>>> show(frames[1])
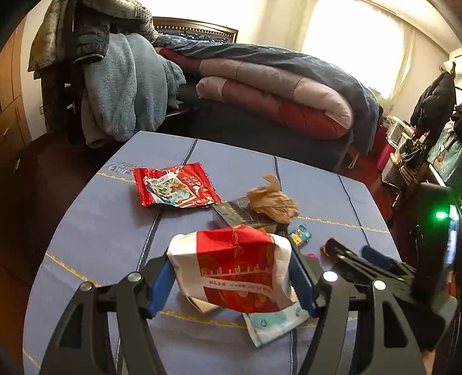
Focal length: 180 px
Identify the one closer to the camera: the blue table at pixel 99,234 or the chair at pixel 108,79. The blue table
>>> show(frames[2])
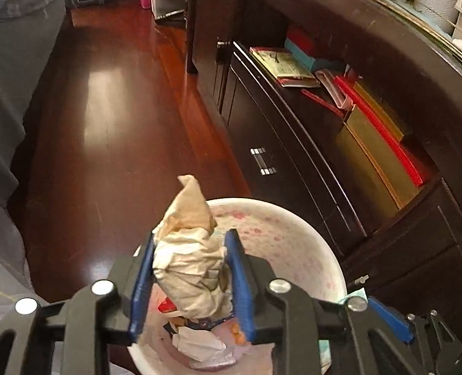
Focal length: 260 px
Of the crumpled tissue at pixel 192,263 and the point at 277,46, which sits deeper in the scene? The point at 277,46
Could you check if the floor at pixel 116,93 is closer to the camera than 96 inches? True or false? True
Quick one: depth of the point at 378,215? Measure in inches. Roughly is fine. 15 inches
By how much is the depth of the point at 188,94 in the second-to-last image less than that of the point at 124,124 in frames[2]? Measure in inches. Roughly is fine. 10 inches
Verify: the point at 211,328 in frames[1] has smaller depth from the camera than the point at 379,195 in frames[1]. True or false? True
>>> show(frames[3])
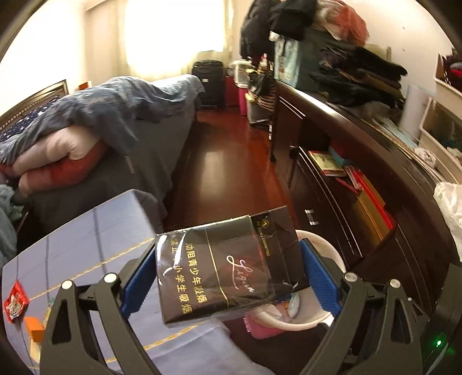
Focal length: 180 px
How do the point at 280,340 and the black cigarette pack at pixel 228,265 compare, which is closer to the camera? The black cigarette pack at pixel 228,265
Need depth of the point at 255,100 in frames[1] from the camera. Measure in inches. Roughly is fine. 20 inches
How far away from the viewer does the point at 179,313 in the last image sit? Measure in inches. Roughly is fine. 3 inches
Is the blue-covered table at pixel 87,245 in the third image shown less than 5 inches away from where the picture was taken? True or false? False
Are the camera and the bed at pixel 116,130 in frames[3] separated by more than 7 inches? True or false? True
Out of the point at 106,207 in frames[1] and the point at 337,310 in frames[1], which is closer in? The point at 337,310 in frames[1]
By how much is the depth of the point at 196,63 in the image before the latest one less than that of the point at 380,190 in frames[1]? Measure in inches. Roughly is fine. 16 inches
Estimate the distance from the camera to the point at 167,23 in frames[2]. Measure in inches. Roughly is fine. 58 inches
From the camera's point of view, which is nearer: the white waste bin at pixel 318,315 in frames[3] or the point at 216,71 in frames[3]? The white waste bin at pixel 318,315 in frames[3]
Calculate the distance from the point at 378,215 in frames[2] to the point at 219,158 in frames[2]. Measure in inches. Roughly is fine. 24 inches
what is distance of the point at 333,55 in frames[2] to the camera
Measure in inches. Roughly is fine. 23 inches
